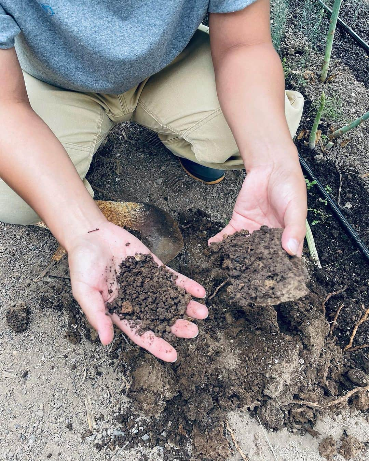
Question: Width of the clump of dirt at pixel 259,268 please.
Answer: Approximately 12cm.

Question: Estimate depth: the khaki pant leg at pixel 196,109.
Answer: Approximately 68cm.

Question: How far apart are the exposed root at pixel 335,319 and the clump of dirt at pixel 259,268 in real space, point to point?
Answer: Approximately 20cm.

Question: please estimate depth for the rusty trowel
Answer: Approximately 72cm.

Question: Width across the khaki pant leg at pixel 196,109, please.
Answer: Approximately 23cm.

